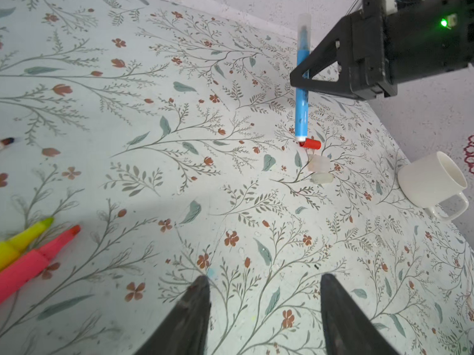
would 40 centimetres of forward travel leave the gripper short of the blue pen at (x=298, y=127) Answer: No
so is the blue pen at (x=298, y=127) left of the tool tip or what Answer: No
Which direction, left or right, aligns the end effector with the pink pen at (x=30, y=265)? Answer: Left
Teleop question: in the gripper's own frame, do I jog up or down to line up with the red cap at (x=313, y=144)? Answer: Down
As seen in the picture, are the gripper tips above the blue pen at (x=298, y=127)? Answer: No
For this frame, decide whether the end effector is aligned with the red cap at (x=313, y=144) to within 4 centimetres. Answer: No
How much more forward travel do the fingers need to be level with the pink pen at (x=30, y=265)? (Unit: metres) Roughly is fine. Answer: Approximately 0.04 metres
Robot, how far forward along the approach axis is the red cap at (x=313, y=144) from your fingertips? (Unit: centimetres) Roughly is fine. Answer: Approximately 28 centimetres
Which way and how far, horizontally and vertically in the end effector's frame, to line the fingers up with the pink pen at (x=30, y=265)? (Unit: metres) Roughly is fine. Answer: Left by 0.16 metres, then down by 0.03 metres
